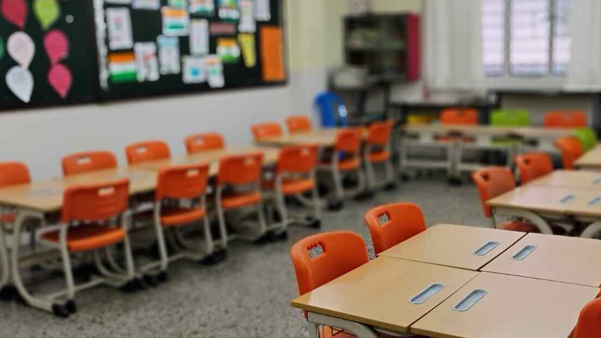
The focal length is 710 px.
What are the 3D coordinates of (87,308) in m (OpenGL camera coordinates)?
(-1.32, -0.86, -4.44)

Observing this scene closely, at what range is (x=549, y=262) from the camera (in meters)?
2.69

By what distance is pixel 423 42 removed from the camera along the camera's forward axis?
9.77 metres

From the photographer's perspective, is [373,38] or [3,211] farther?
[373,38]

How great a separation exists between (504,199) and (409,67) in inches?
237

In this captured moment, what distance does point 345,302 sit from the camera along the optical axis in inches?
92.3

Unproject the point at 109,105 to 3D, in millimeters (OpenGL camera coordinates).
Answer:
(-1771, 592, -6677)

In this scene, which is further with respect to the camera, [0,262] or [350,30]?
[350,30]

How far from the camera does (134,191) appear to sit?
4.66 m

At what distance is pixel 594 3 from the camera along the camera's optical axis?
8414 millimetres

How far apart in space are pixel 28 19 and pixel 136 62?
1184mm

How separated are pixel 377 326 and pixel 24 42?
15.6ft

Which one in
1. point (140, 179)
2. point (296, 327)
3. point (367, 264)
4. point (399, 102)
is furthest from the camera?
point (399, 102)

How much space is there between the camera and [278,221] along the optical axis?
6.51 m

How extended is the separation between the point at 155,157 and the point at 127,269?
1437mm

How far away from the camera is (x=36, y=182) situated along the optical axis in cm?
497

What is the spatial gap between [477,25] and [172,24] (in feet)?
13.7

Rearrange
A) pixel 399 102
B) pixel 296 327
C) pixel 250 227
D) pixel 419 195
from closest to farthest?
pixel 296 327, pixel 250 227, pixel 419 195, pixel 399 102

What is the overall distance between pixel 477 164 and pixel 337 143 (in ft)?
7.77

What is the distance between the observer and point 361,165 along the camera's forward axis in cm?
795

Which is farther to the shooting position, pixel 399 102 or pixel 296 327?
pixel 399 102

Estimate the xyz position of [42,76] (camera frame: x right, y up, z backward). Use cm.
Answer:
(-217, 78, -609)

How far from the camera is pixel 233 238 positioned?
5851 millimetres
